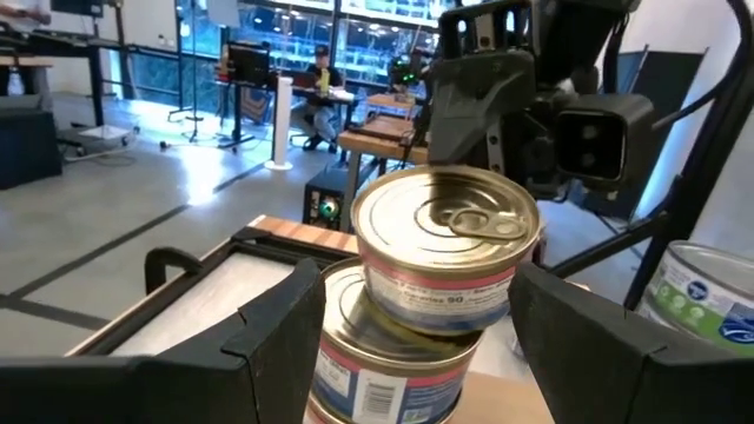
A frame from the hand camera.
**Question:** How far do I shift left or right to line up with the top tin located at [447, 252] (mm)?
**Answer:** right by 14mm

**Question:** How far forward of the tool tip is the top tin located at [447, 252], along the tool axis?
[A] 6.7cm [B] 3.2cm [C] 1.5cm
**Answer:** B

